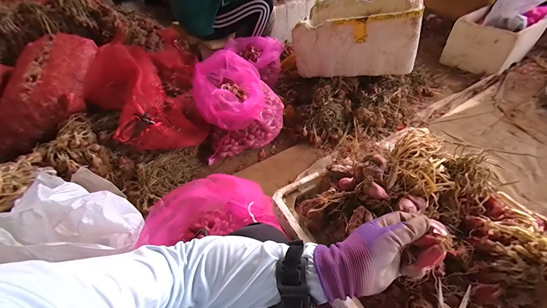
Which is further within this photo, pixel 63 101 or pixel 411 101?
pixel 411 101

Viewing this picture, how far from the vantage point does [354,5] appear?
4.691 ft

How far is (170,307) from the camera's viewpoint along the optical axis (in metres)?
0.293

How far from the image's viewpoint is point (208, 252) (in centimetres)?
32.3

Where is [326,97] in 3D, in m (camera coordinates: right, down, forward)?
(0.263, -0.280, 1.255)

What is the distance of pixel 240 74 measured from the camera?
3.521 ft

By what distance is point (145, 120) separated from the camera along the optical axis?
3.147 ft

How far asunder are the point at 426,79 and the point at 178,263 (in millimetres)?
1557

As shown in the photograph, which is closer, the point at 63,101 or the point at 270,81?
the point at 63,101

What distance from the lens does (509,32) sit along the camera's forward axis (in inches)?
50.73

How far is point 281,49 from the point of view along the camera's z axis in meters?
1.460

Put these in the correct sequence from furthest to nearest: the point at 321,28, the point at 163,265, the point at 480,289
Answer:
the point at 321,28
the point at 480,289
the point at 163,265

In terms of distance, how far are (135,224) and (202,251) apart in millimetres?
482

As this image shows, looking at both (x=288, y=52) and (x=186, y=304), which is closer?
(x=186, y=304)

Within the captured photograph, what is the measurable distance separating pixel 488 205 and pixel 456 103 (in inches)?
43.70

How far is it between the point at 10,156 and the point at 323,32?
1.453 metres

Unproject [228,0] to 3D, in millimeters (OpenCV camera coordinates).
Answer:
(-260, -875, 1454)

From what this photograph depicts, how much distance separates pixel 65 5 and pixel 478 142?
83.36 inches

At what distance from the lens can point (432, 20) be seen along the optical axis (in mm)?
1958

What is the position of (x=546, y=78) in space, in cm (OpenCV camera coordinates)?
(144.6, -40.0, 134.6)

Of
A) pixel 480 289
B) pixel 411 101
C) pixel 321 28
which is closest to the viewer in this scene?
pixel 480 289

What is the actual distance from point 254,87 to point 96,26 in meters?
1.333

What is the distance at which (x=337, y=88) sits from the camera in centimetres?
132.2
